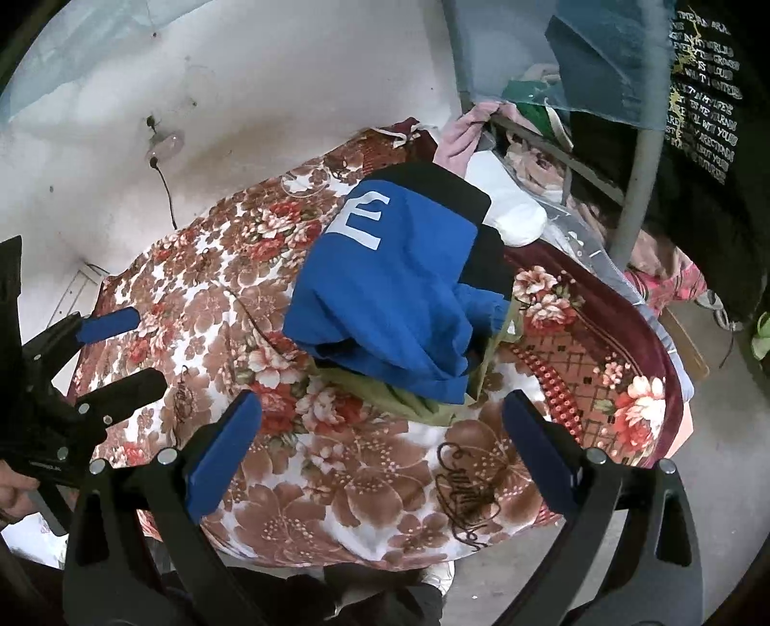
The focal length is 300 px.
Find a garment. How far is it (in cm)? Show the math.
Position in the image: (421, 285)
Edge pixels: (317, 240), (507, 309)
Apparent span = √((507 − 317)² + (309 − 240)²) = 202 px
True span ≈ 25.5 cm
Depth = focal length × true span / apparent span = 300 × 25.5 / 202 = 37.9 cm
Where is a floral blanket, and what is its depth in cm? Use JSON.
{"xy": [338, 479], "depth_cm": 42.1}
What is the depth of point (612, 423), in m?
0.313
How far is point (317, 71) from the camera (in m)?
0.791
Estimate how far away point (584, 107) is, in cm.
35.8
